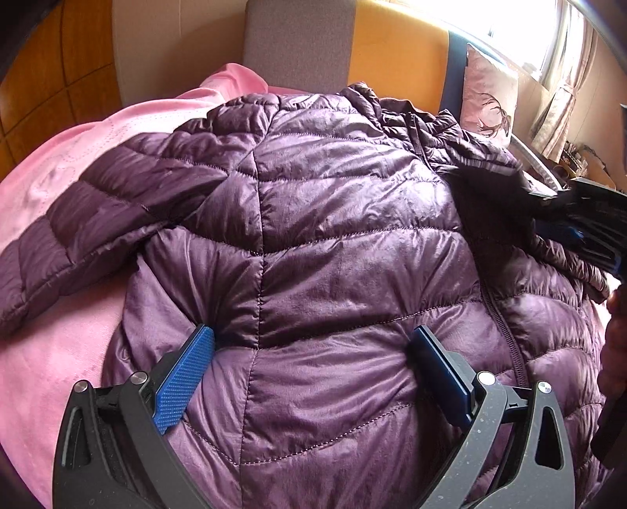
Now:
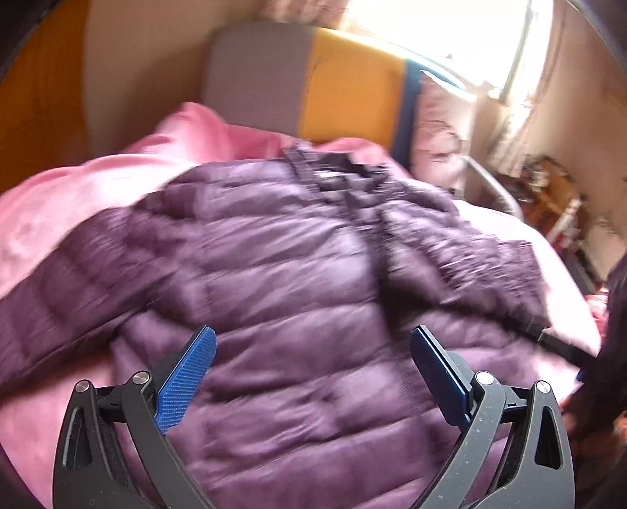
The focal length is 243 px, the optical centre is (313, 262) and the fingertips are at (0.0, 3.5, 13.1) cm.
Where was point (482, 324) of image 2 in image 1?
[558, 277]
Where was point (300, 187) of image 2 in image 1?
[365, 118]
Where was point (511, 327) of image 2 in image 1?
[580, 286]
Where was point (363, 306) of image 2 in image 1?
[452, 233]
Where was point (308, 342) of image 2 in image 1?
[399, 264]
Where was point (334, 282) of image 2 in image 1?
[419, 203]
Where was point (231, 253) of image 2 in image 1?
[294, 163]
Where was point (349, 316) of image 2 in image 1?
[439, 240]
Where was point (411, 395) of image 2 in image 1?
[514, 341]
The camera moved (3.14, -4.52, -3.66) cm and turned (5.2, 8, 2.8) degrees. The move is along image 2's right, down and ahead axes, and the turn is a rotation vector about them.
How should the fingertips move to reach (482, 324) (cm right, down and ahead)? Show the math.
Same point in image 1: (558, 277)
Lens distortion: too large to triangulate
Depth by eye ≈ 19.3 cm
Right of the camera ≈ 16.8 cm
Down from the camera ≈ 6.2 cm
From the fingertips = (right, down, depth) - fingertips = (16.8, 6.2, 19.3) - (0.0, 3.5, 13.1) = (16.8, 2.7, 6.2) cm
Would closing now pinch that exact spot? no
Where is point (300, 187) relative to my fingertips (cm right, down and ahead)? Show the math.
Same point in image 1: (365, 118)
Lens distortion: too large to triangulate
Depth by eye ≈ 27.6 cm
Right of the camera ≈ -1.5 cm
Down from the camera ≈ -8.9 cm
From the fingertips = (right, down, depth) - fingertips = (-1.5, -8.9, 27.6) - (0.0, 3.5, 13.1) = (-1.5, -12.4, 14.5) cm
Would closing now pinch that exact spot? no
